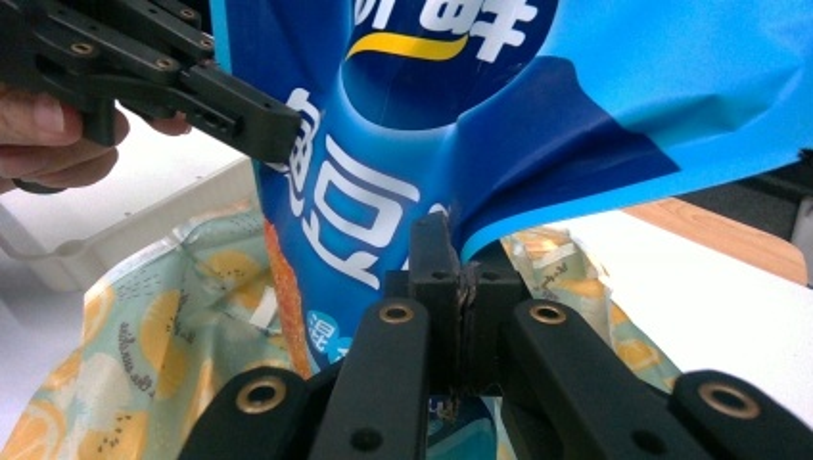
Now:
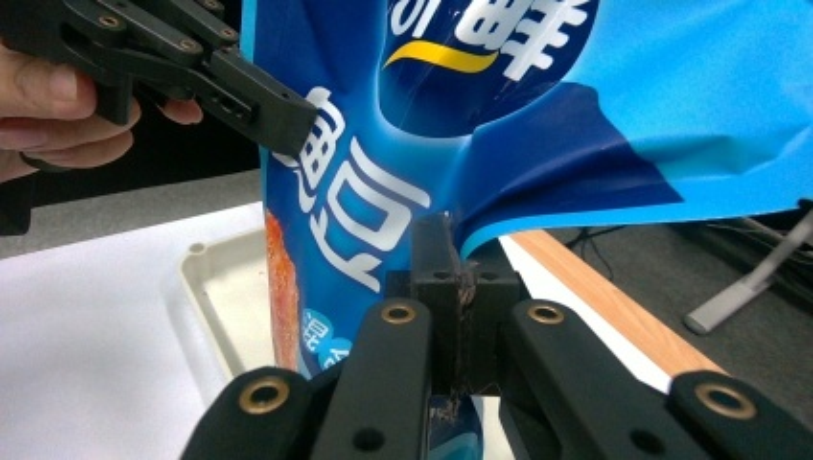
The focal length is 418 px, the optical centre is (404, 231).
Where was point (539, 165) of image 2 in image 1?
moved
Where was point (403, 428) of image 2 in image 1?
on the gripper
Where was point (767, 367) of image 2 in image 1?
hidden
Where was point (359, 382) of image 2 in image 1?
on the gripper
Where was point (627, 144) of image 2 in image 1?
moved
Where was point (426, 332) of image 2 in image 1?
on the gripper
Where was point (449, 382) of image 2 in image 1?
on the gripper
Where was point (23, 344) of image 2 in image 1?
out of view
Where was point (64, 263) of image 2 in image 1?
out of view
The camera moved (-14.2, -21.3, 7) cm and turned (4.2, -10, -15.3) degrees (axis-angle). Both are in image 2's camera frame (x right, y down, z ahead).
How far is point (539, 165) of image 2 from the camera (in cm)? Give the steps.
Same point in image 1: it moved, so can't triangulate
Estimated depth ≈ 8.5 cm
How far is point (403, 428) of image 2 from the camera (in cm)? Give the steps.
Same point in image 1: it moves with the camera, so can't triangulate
Estimated depth ≈ 4.9 cm
